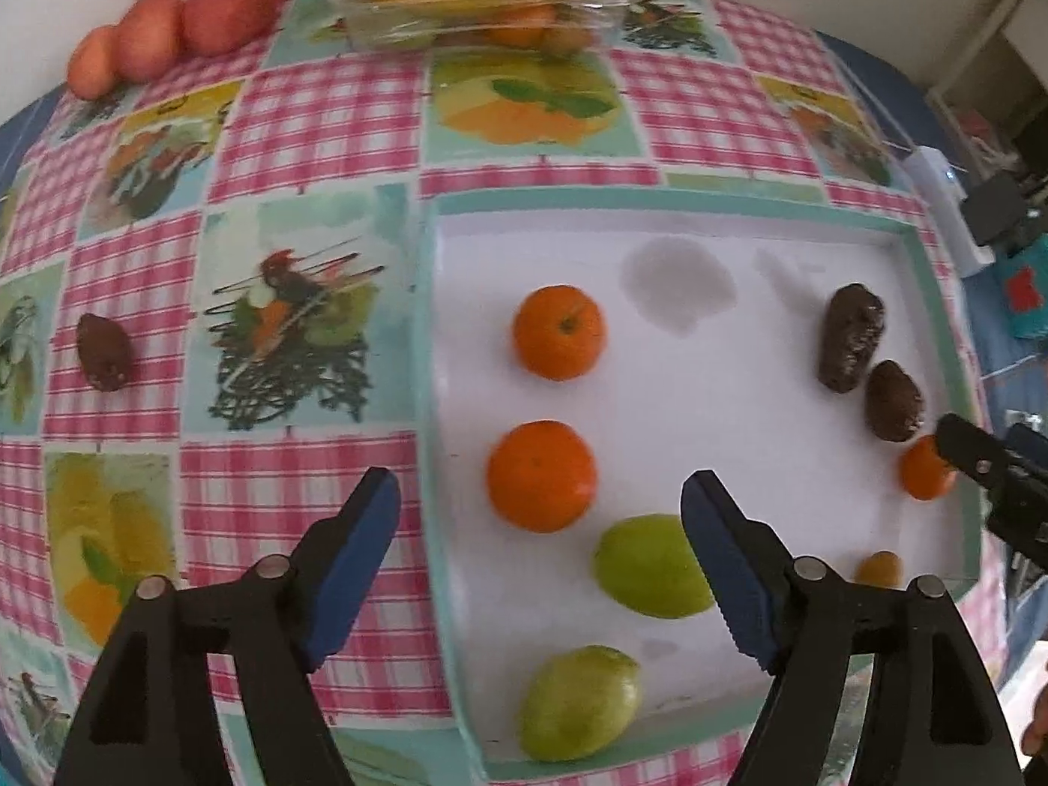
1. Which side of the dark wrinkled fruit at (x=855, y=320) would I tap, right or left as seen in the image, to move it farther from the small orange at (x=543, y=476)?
Left
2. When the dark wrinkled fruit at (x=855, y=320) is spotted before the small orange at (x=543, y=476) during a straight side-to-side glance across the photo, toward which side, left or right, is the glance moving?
Left
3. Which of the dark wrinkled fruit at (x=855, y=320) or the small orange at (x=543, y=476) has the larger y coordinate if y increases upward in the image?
The dark wrinkled fruit
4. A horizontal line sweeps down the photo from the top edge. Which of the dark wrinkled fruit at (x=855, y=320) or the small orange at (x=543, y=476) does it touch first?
The dark wrinkled fruit
